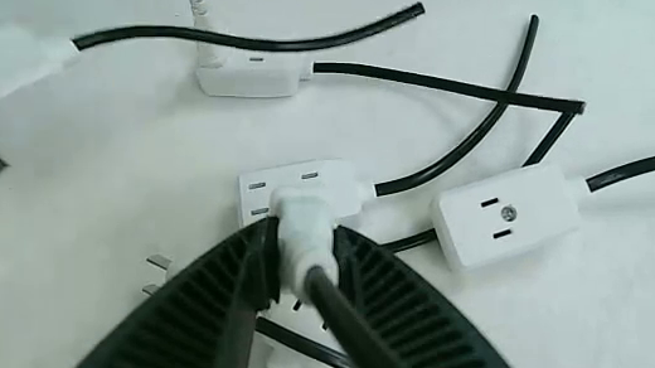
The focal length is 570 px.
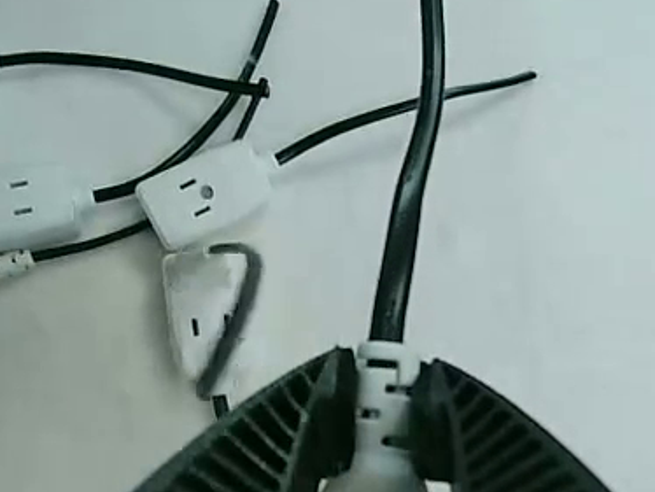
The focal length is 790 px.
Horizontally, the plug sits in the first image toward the right.
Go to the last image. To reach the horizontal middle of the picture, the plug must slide right.
